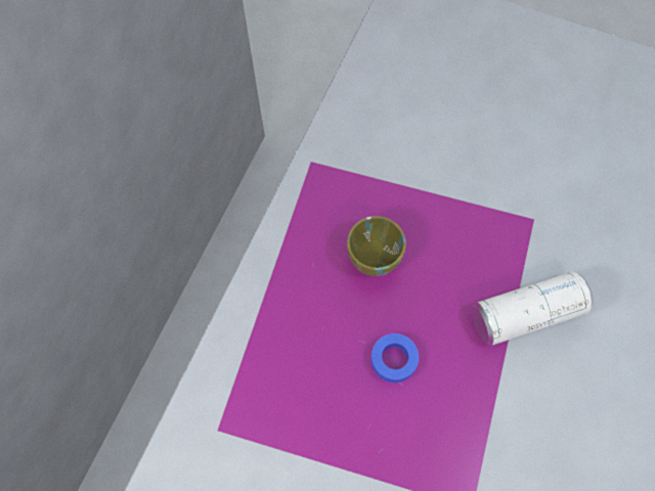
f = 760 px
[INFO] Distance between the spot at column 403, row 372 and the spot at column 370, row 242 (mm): 176 mm
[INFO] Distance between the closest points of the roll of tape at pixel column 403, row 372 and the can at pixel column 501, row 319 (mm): 80 mm
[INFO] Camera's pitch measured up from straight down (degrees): 23 degrees
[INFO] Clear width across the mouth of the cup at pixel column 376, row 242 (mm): 65 mm
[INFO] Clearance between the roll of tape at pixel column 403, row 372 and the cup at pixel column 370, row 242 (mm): 73 mm
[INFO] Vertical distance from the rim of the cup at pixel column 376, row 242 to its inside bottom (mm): 46 mm
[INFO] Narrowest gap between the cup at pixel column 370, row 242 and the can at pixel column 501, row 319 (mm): 103 mm
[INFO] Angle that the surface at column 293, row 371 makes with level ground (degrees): 0 degrees
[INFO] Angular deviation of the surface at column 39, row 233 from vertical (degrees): 0 degrees
